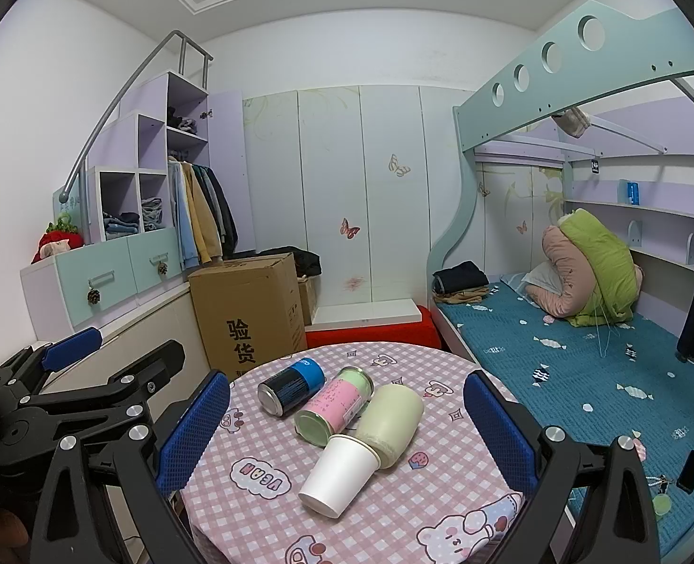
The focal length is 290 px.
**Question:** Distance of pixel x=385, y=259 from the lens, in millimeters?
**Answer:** 1863 mm

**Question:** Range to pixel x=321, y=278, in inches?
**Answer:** 74.5 in

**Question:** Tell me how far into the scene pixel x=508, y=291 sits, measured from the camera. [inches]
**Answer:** 66.9 in

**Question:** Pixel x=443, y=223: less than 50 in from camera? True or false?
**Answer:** False

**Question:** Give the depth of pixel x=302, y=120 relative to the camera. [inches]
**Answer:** 64.5 in

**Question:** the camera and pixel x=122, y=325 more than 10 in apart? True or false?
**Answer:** True

